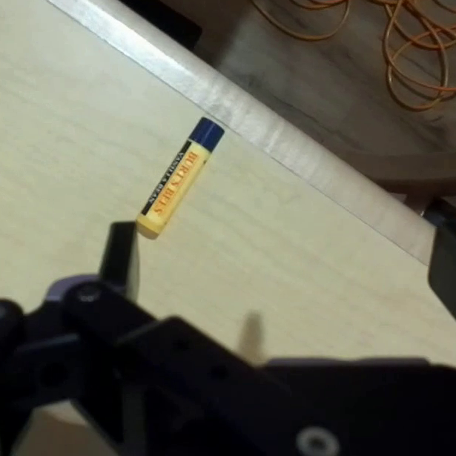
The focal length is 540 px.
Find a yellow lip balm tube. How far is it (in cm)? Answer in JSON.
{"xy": [175, 185], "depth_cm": 30.6}
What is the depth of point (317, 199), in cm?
32.4
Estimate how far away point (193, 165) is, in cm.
30.7
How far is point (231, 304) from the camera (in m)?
0.321
